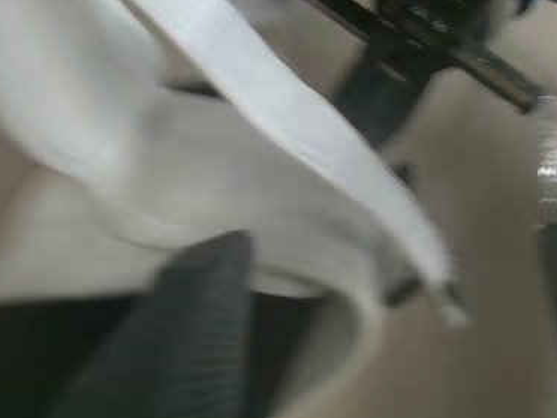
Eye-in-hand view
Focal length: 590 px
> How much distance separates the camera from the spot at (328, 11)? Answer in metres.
0.266 meters
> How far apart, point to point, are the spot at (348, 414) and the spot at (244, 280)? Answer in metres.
0.136 meters
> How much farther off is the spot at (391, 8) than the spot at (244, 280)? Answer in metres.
0.140 meters
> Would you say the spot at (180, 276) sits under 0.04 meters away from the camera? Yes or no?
no
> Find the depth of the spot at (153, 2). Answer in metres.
0.127 meters
